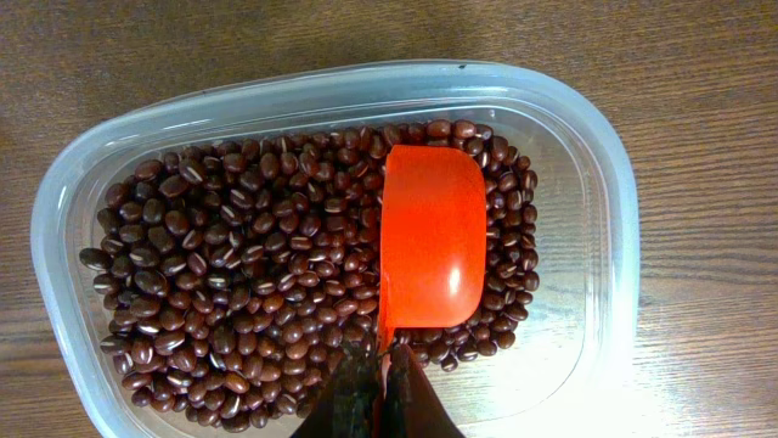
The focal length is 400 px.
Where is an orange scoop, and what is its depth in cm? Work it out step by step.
Location: (433, 217)
Endpoints: (430, 326), (436, 148)
Size in pixels = sqrt((436 - 430)^2 + (326 - 148)^2) = 178 px
Actual size: about 5.3 cm
Depth = focal length * actual size / size in pixels = 400 * 5.3 / 178 = 11.9 cm
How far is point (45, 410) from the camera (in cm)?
20.3
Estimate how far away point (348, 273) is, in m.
0.125
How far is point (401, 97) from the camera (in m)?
0.099
